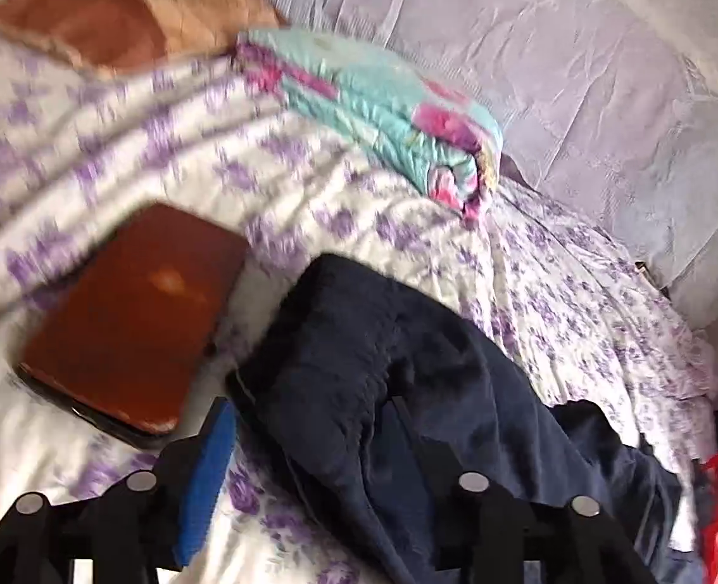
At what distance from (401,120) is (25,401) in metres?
0.530

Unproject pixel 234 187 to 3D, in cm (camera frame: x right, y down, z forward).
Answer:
(-9.9, -8.6, 29.8)

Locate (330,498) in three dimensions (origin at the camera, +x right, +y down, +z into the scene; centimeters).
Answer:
(-1.0, 8.3, 14.2)

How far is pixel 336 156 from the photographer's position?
44.0 centimetres

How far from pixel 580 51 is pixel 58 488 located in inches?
41.70

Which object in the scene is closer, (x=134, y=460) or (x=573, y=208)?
(x=134, y=460)

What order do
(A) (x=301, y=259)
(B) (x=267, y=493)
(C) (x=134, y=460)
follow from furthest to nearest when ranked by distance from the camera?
(A) (x=301, y=259)
(B) (x=267, y=493)
(C) (x=134, y=460)

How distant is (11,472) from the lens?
86 millimetres

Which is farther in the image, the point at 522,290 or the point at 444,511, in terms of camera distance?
the point at 522,290

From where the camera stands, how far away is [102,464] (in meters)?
0.114

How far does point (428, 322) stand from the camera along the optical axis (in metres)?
0.207

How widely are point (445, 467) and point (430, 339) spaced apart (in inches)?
4.76

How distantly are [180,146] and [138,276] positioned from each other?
0.169 metres

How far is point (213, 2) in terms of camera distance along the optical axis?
0.512 m

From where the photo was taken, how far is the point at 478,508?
0.067 metres

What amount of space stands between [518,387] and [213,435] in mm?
226

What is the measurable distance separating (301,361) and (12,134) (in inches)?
10.75

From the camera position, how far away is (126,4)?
1.115 feet

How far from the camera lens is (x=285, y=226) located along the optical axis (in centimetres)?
29.7

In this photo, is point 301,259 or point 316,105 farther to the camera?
point 316,105

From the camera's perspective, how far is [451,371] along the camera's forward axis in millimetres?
200

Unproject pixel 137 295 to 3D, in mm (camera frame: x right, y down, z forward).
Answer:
(-102, 1, 160)

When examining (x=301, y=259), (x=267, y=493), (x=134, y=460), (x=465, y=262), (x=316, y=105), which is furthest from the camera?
(x=316, y=105)
